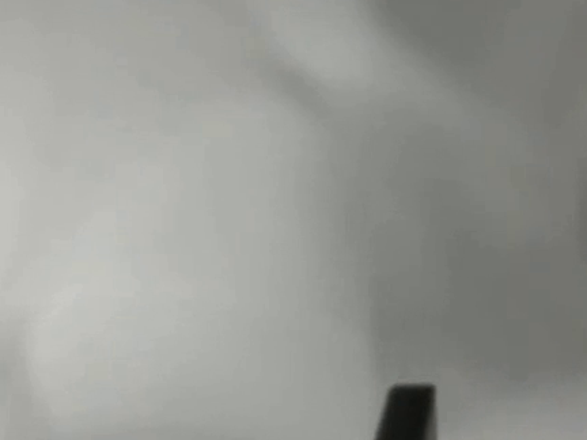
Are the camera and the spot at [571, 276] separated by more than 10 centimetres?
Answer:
yep
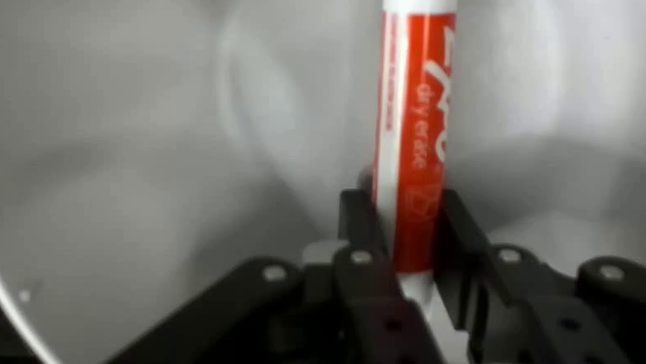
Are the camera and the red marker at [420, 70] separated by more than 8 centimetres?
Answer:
yep
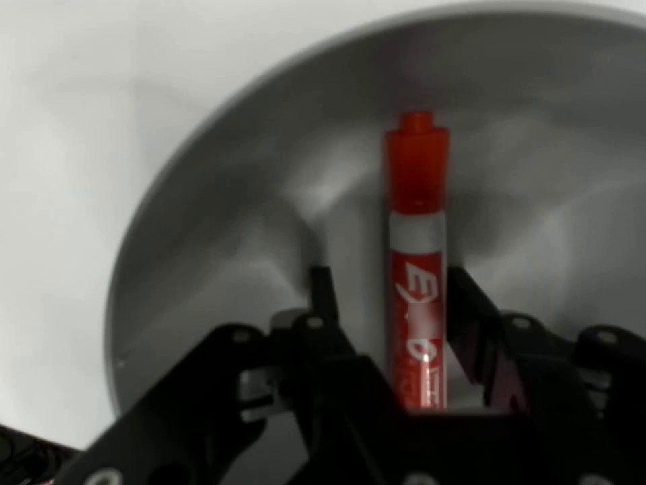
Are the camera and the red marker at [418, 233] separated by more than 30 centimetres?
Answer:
nope
